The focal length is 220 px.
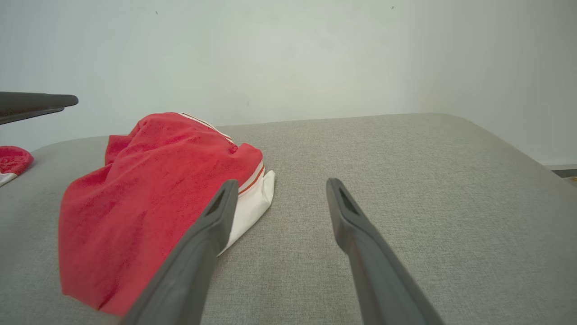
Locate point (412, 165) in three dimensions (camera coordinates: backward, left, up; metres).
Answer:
(-0.297, -0.167, 0.019)

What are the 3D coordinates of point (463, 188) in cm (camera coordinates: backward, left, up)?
(-25.5, -20.5, -1.1)

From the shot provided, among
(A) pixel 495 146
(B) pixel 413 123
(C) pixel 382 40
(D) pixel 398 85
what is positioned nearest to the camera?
(A) pixel 495 146

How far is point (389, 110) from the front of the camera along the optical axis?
25.41 inches

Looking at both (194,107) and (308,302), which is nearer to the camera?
(308,302)

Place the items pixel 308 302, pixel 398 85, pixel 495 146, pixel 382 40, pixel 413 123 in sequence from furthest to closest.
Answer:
pixel 398 85 → pixel 382 40 → pixel 413 123 → pixel 495 146 → pixel 308 302

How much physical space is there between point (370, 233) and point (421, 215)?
188 millimetres

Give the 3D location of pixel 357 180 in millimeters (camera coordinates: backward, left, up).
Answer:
(-277, -85, -1)

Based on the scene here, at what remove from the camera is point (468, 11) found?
1.671 ft

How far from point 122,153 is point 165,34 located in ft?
1.75

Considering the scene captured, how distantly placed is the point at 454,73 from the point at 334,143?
1.629 ft

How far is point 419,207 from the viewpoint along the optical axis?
23.7 cm

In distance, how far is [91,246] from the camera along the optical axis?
166mm

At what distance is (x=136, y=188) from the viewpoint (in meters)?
0.18

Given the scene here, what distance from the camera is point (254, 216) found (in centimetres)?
23.0

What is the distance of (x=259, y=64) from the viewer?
592 mm

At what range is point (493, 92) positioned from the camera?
60.6 cm

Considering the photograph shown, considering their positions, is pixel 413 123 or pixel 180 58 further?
pixel 180 58

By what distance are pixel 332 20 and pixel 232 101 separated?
0.34m

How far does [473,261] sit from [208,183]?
9.81 inches

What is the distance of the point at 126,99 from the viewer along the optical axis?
0.65 meters

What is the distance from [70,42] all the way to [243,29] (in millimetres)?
495

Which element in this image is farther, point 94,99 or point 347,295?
point 94,99
